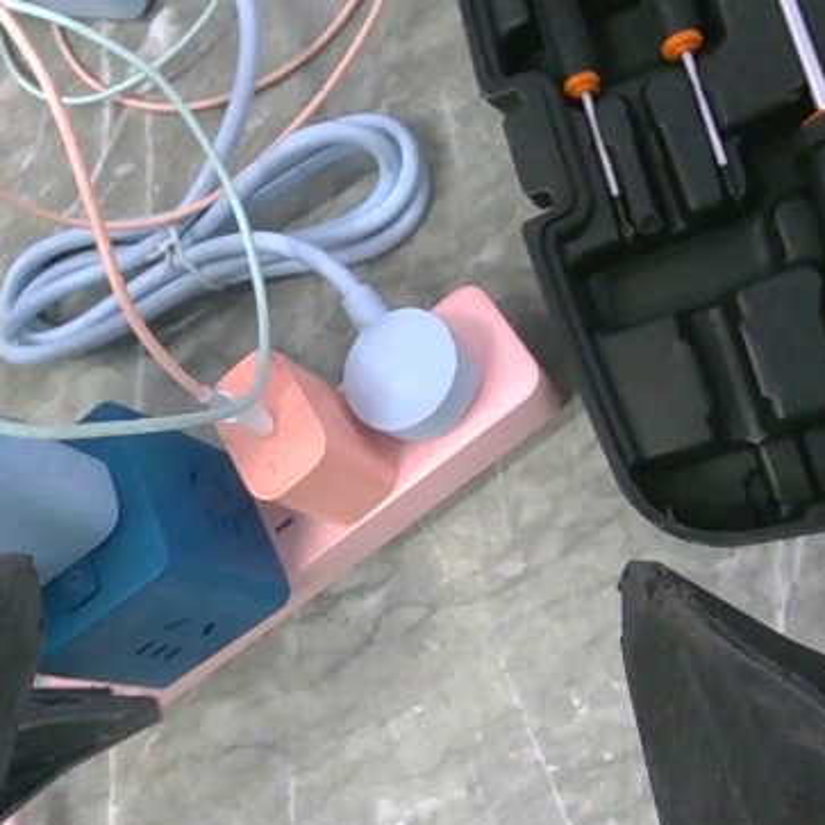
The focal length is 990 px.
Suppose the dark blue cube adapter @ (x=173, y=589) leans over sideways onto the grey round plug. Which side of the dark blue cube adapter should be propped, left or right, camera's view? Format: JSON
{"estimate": "right"}
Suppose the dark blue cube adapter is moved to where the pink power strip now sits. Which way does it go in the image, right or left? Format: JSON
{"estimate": "right"}
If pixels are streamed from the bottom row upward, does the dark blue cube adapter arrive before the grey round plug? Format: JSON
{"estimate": "yes"}
